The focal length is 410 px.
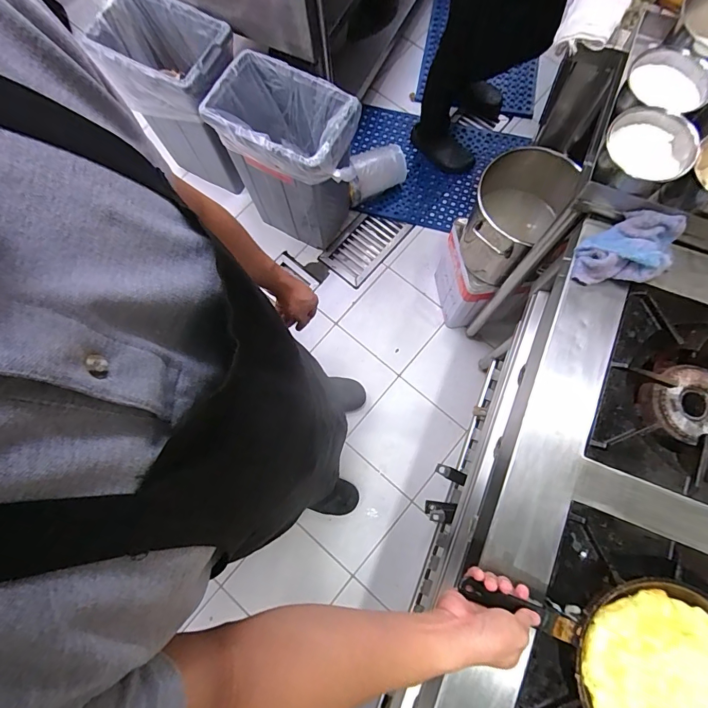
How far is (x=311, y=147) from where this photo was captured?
1.34 metres

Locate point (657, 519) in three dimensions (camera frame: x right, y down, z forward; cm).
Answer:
(43.0, 23.5, 57.5)

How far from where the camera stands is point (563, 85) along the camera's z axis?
0.96m

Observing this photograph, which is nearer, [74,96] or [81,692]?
[81,692]

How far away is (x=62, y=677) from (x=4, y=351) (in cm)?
13.4

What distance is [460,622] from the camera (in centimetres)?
42.1

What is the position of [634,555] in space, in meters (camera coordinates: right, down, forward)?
(0.389, 0.280, 0.564)

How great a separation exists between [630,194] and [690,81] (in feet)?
0.66

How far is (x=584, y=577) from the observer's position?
555mm

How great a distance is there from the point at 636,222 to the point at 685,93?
0.690ft

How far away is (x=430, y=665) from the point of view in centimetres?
38.4

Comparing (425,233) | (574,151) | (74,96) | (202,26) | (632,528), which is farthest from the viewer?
(425,233)

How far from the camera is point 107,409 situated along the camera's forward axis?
196 millimetres

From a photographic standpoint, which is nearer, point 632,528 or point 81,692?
point 81,692

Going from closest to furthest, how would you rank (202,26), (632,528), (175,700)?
(175,700), (632,528), (202,26)

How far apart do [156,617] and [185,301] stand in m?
0.18

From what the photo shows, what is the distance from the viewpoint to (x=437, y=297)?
4.993 ft

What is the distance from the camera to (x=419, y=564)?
1.29 m

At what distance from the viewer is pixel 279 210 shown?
4.714 ft

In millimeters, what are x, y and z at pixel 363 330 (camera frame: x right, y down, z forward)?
(34, -88, 1519)

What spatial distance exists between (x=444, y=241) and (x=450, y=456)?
32.07 inches

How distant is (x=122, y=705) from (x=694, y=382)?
0.80 meters

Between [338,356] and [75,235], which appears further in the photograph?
[338,356]
